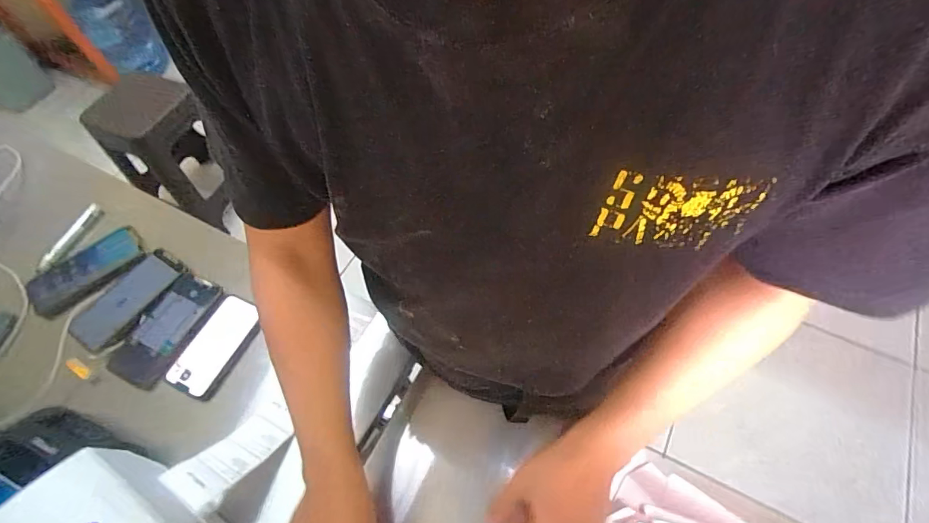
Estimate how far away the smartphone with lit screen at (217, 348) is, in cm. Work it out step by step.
Opposite edges: (247, 302), (181, 392)
True size parallel to the image plane ~ 15.9 cm
Size in pixels = sqrt((247 - 181)**2 + (392 - 302)**2) = 112 px
Focal length ~ 440 px
Depth = focal length * true size / size in pixels = 440 * 15.9 / 112 = 62.5 cm
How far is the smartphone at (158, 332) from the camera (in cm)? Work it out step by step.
Opposite edges: (207, 281), (124, 380)
True size parallel to the image plane ~ 18.9 cm
Size in pixels = sqrt((207 - 124)**2 + (380 - 281)**2) = 129 px
Depth = focal length * true size / size in pixels = 440 * 18.9 / 129 = 64.5 cm
